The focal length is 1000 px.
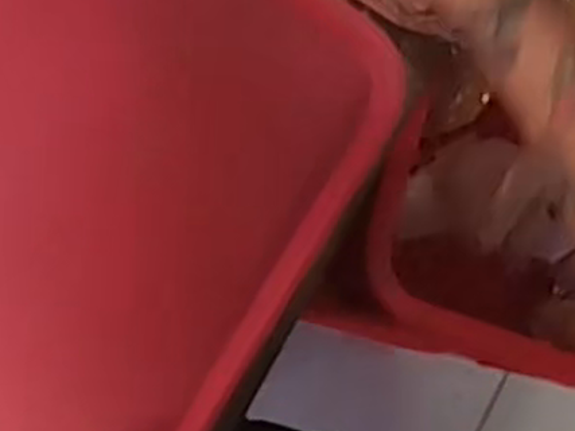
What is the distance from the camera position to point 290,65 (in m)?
0.673

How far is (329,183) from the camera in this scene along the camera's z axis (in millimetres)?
680

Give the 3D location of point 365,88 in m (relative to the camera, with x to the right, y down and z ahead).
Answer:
(0.051, -0.086, 0.682)

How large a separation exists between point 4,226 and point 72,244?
0.045 m

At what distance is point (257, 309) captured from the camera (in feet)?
2.191

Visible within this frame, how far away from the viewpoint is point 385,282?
71.5cm

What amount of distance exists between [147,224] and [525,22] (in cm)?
29.1

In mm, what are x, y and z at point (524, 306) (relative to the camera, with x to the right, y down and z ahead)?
(204, 79, 896)

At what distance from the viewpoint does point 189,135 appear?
665 mm

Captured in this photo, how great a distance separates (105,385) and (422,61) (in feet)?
1.024

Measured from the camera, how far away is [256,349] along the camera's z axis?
2.180ft

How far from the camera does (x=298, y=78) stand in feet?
2.216

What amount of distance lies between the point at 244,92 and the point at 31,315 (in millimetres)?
203

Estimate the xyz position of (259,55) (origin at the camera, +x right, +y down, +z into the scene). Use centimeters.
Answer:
(-2.0, -10.6, 66.9)

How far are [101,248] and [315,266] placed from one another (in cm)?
14.4

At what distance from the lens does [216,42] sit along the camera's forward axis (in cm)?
66.2

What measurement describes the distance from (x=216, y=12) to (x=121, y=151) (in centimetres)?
11.0

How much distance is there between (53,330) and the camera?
63.7 centimetres
